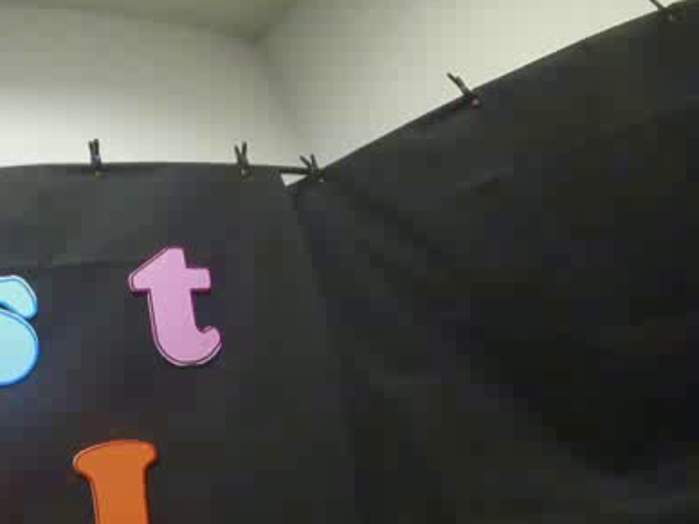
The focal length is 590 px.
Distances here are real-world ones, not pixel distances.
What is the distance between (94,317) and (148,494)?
42.7 cm

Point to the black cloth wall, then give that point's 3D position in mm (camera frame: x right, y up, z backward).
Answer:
(521, 344), at (367, -162, -1196)

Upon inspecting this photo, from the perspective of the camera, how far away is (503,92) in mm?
1272

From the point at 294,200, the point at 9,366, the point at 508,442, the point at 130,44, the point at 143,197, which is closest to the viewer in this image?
the point at 9,366

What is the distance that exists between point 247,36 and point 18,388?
7.169 feet

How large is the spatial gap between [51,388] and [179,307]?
1.156 feet

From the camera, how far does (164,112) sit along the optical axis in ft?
6.213

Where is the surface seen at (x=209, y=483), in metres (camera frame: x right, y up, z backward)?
(-0.269, -0.515, -1.099)

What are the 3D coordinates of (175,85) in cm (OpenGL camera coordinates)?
(-54.1, 74.6, -200.9)

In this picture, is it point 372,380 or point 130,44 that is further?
point 130,44

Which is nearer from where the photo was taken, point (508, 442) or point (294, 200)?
point (508, 442)

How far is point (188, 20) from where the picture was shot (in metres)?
2.358

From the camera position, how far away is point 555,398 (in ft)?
3.713

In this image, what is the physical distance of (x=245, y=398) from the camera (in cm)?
123.1

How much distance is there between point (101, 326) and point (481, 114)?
1011mm

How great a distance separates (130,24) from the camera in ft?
6.870

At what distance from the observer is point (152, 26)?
2161mm

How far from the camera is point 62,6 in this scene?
2.020 m
